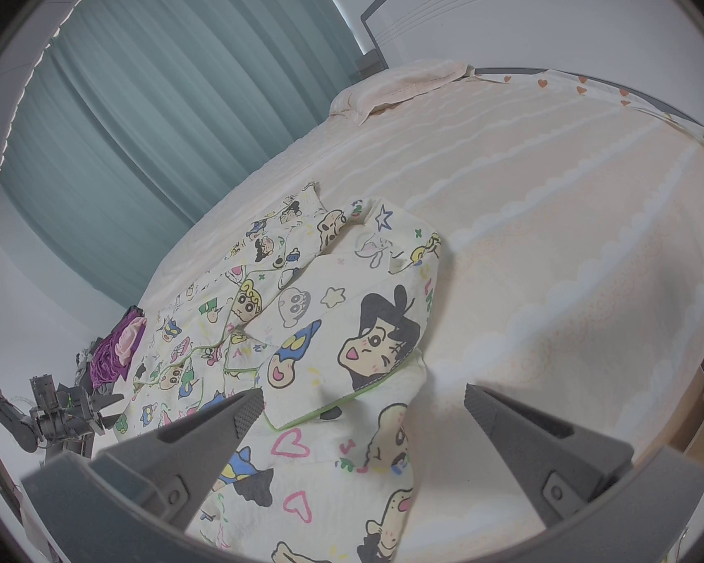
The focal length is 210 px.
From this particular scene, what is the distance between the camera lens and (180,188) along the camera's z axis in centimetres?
127.6

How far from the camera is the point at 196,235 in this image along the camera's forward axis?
2.782 ft

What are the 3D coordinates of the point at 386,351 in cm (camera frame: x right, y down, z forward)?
(1.7, 3.4, 10.1)

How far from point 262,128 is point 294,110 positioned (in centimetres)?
24.7

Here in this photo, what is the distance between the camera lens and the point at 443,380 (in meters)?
0.102

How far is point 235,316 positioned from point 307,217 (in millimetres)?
153

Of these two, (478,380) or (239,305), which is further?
(239,305)

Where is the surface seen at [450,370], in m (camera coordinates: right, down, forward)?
(0.053, 0.048, 0.103)

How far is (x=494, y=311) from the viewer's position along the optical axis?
0.356 feet

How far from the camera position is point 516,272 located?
0.372 ft

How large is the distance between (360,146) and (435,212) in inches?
11.94

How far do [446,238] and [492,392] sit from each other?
0.116 meters

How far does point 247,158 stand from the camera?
131.4cm

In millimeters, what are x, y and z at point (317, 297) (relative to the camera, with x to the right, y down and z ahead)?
(-31, 14, 191)

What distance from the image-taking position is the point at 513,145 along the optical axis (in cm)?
18.7

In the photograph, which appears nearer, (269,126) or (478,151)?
(478,151)

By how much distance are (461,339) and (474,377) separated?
0.023m

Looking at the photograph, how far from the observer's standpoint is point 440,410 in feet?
0.307

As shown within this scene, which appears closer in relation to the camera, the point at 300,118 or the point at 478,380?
the point at 478,380

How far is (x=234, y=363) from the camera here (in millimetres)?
177

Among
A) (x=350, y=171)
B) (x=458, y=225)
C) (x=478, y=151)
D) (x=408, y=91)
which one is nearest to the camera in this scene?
(x=458, y=225)

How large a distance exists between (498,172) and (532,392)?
0.643 feet

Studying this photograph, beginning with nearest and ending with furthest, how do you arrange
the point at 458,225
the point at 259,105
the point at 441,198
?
the point at 458,225, the point at 441,198, the point at 259,105
